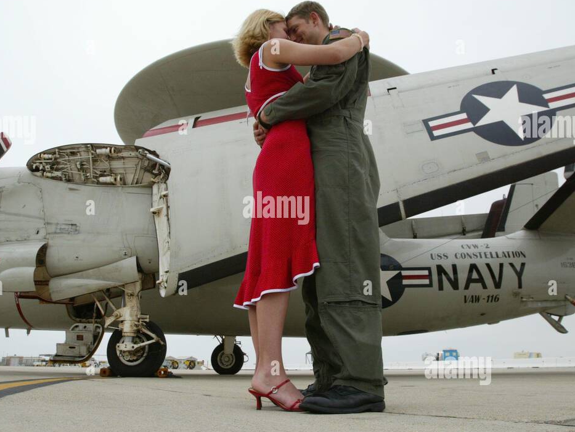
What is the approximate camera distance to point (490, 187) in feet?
21.6

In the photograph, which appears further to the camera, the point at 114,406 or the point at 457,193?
the point at 457,193

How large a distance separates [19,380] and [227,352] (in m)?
7.01

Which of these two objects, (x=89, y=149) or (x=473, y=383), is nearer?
(x=473, y=383)

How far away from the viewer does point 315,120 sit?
9.02ft

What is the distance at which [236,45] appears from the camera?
2.93 m

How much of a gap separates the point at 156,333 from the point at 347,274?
536 centimetres

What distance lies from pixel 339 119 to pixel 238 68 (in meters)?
7.36

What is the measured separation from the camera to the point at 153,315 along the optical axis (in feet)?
29.1

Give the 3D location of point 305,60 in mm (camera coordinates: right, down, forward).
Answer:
(87, -738, 2546)

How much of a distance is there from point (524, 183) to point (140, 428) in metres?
11.8

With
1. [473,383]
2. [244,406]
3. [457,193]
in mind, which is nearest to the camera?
[244,406]

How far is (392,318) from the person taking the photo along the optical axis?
9.09 meters

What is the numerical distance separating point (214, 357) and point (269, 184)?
9.64 meters

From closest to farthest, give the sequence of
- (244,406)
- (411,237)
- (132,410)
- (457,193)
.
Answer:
(132,410) < (244,406) < (457,193) < (411,237)

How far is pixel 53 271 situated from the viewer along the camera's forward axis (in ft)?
23.2

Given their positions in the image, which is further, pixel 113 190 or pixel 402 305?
pixel 402 305

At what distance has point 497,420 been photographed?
6.51 feet

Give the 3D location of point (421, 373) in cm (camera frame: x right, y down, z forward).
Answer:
(306, 358, 1199)

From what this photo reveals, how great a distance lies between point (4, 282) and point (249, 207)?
133 inches

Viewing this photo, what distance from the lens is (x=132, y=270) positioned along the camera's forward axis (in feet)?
22.8

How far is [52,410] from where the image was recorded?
2205 mm

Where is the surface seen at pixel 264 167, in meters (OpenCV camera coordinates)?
(-0.12, -0.24, 2.70)
